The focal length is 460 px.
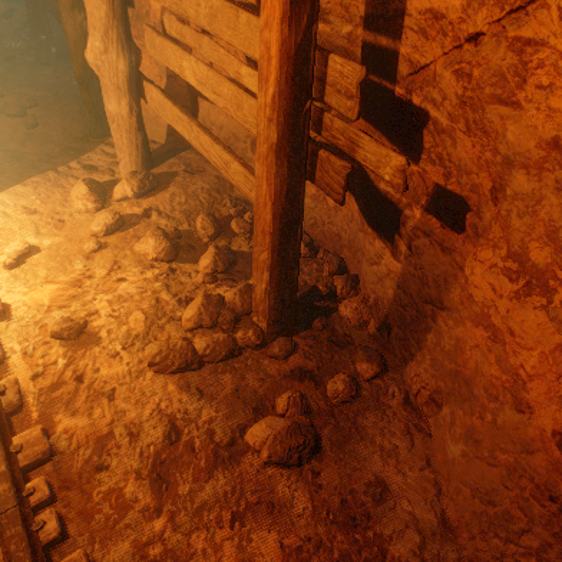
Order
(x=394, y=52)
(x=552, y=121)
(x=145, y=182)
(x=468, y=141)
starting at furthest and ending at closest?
(x=145, y=182)
(x=394, y=52)
(x=468, y=141)
(x=552, y=121)

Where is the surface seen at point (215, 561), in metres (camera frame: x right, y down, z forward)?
(-0.32, 1.40, 2.50)

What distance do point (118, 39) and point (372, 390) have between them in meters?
3.57

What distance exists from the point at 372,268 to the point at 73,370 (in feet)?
7.07

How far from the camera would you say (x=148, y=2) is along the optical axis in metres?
4.53

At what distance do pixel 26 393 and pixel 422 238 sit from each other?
8.72ft

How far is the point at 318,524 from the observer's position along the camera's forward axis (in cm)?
268

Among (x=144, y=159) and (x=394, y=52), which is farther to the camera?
(x=144, y=159)

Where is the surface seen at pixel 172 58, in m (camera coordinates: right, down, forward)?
(-0.85, -1.78, 3.51)

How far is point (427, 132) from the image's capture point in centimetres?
244

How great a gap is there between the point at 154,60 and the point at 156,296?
2.90 meters

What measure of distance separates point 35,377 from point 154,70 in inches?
139

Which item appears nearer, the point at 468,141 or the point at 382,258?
the point at 468,141

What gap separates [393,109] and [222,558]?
2.62 meters

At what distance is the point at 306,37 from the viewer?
1917mm

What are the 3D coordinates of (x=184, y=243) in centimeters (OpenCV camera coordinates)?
(-88, -37, 423)

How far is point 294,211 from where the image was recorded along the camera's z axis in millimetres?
2615

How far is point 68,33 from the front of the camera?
469 cm

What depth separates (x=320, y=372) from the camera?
3262 mm

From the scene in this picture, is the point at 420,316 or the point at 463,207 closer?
the point at 463,207

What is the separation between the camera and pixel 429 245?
2.72 meters

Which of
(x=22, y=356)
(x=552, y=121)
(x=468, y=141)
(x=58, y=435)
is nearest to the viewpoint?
(x=552, y=121)

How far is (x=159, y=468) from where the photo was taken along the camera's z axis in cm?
277
